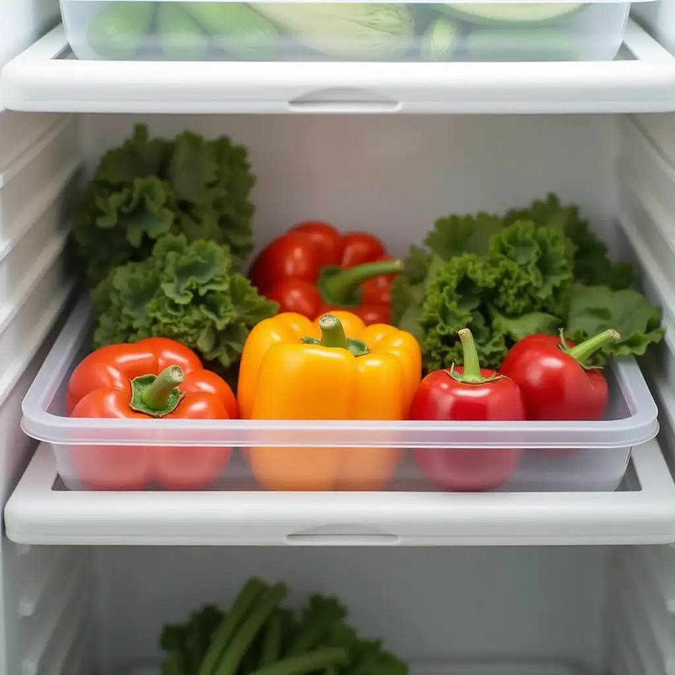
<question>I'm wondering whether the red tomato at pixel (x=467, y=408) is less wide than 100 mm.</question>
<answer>Yes</answer>
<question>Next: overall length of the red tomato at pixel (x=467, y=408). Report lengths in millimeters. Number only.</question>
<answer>84</answer>
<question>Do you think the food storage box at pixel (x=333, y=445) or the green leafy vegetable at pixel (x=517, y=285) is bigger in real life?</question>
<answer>food storage box</answer>
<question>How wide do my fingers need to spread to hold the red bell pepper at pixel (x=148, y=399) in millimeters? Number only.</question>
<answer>88</answer>
